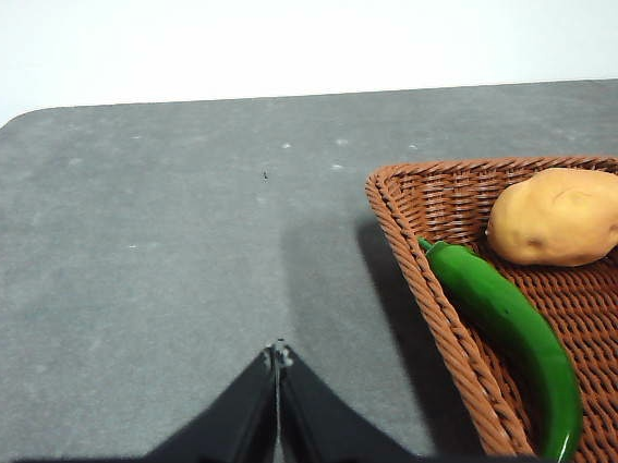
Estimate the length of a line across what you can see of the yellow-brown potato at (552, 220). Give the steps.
True size ≈ 6.3 cm
Endpoints: (552, 169), (552, 264)
Apparent size = 264 − 169 = 95 px
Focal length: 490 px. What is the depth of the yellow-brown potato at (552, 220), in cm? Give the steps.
Depth = focal length × true size ÷ apparent size = 490 × 6.3 ÷ 95 = 32.5 cm
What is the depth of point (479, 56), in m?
0.73
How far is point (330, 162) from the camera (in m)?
0.53
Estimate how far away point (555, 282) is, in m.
0.32
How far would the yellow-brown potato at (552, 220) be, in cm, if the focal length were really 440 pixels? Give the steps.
Depth = focal length × true size ÷ apparent size = 440 × 6.3 ÷ 95 = 29.2 cm
